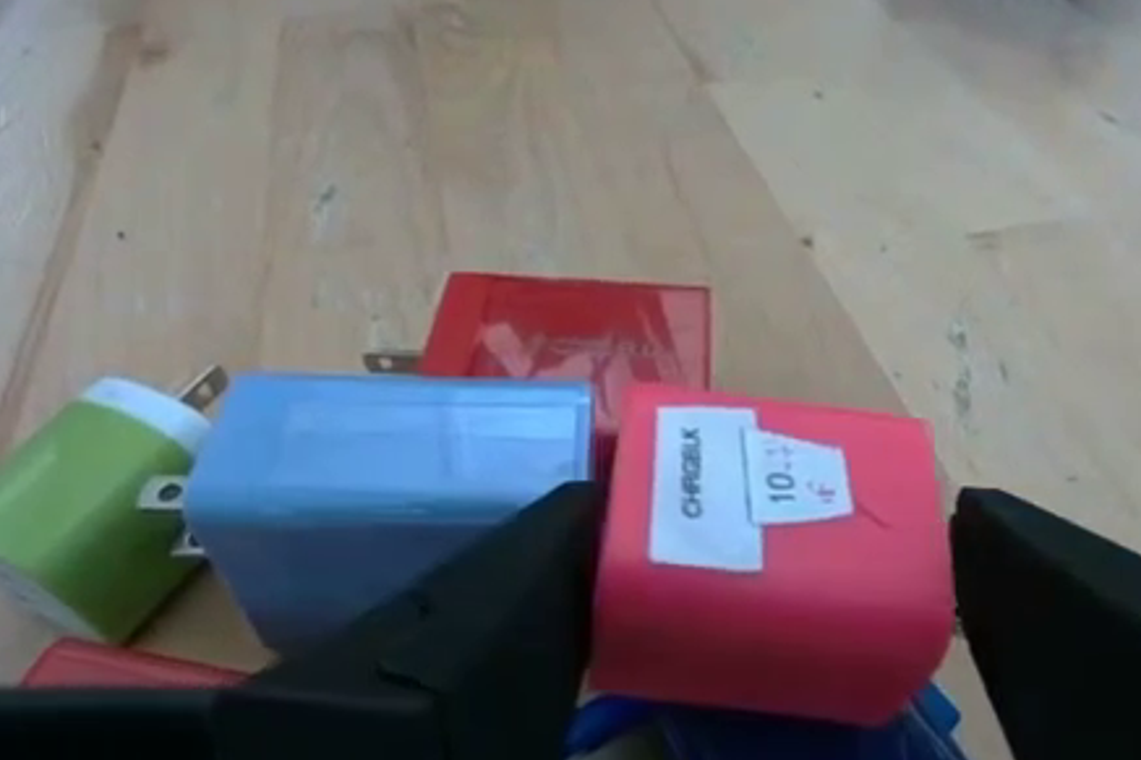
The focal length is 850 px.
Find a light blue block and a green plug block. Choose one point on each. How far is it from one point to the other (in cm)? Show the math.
Light blue block: pixel (382, 484), depth ≈ 11.8 cm
Green plug block: pixel (71, 510), depth ≈ 13.2 cm
Difference in the image plane ≈ 5.5 cm
Depth difference = 13.2 − 11.8 = 1.4 cm
Straight-line distance = √(difference in the image plane² + depth difference²) = √(5.5² + 1.4²) = 5.7 cm
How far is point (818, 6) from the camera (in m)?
0.34
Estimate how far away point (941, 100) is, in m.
0.30
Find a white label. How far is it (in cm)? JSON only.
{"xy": [748, 547], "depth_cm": 9.3}
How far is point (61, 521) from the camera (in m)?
0.13
